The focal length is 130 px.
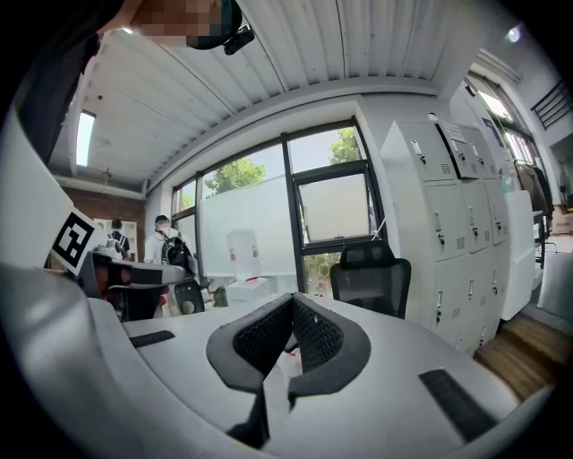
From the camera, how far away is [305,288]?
138.4cm

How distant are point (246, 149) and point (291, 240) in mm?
1497

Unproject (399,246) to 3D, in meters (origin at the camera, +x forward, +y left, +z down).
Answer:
(0.894, -0.861, 0.140)

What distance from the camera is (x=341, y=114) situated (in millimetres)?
1274

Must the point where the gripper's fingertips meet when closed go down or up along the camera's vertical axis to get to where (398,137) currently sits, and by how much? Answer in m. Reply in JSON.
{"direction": "up", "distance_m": 0.617}

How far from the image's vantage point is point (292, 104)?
1.218 m

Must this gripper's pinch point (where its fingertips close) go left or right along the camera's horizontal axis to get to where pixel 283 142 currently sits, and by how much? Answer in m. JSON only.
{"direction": "left", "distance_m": 0.087}

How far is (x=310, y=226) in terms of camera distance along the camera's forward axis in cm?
160.0

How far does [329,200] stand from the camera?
4.926 ft

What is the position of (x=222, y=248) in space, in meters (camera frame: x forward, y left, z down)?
(1.843, 0.998, 0.298)

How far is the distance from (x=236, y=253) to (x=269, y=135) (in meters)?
1.547

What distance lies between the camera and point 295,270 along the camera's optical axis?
1416 millimetres

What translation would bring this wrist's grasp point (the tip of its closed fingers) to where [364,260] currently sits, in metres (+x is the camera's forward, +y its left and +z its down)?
(0.677, -0.477, 0.150)

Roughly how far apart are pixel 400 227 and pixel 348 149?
1075mm

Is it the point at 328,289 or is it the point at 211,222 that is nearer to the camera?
the point at 328,289

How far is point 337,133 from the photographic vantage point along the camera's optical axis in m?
1.430

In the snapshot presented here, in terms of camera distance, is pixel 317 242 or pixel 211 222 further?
pixel 211 222

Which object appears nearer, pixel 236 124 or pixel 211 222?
pixel 236 124

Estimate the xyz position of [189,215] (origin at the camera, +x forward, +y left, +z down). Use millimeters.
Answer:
(2128, 1853, -234)

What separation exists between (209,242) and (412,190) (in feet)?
7.965

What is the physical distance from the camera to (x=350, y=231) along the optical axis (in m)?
1.488

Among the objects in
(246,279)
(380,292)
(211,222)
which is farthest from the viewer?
(211,222)

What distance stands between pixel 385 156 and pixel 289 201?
1.010 meters

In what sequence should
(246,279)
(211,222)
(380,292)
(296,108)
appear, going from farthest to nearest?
(211,222)
(296,108)
(246,279)
(380,292)

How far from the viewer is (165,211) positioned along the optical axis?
2163 millimetres

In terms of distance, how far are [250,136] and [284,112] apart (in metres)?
0.544

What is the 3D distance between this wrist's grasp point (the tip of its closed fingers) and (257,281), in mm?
1149
